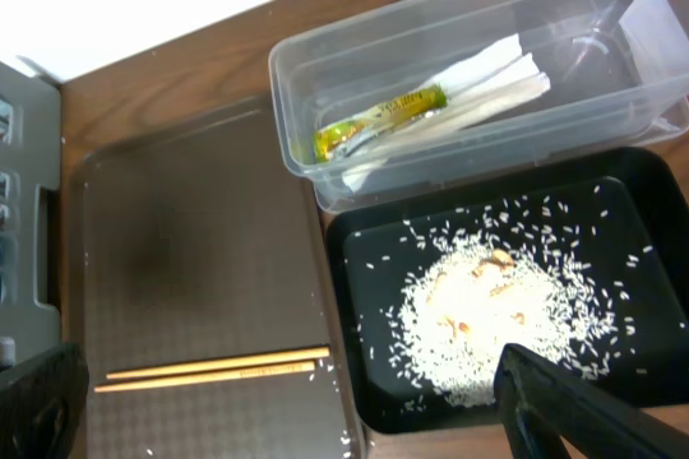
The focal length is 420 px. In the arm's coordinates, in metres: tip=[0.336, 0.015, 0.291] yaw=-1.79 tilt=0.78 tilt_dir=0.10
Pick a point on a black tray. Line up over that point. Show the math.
Black tray: pixel (651, 221)
Where the gripper would land: (384, 362)
Offset right in the picture ≈ 0.219 m
Offset up in the picture ≈ 0.110 m
Picture right, in the arm's axes = (cos(yaw), sin(yaw)) = (cos(-1.79), sin(-1.79)) = (-0.217, -0.976)
Picture up, in the arm's axes = (-sin(yaw), cos(yaw)) = (0.976, -0.217)
Move = offset right · picture right + offset up · picture up = 0.219 · (-0.217, -0.976) + 0.110 · (0.976, -0.217) = (0.060, -0.238) m
Goal = tip + move = (0.336, 0.015) + (0.060, -0.238) = (0.396, -0.223) m
Length of the move = √(0.060² + (-0.238)²) = 0.245 m
Lined up before the move (within 0.02 m)? 0.245 ≥ 0.02, so no
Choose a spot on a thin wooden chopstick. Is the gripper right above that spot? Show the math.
Thin wooden chopstick: pixel (317, 352)
Where the gripper would land: (384, 362)
Offset right in the picture ≈ -0.061 m
Offset up in the picture ≈ 0.008 m
Picture right, in the arm's axes = (cos(yaw), sin(yaw)) = (cos(-1.79), sin(-1.79)) = (-0.217, -0.976)
Picture up, in the arm's axes = (-sin(yaw), cos(yaw)) = (0.976, -0.217)
Move = offset right · picture right + offset up · picture up = -0.061 · (-0.217, -0.976) + 0.008 · (0.976, -0.217) = (0.021, 0.058) m
Goal = tip + move = (0.336, 0.015) + (0.021, 0.058) = (0.357, 0.073) m
Length of the move = √(0.021² + 0.058²) = 0.062 m
Lined up (within 0.02 m)? 0.062 ≥ 0.02, so no
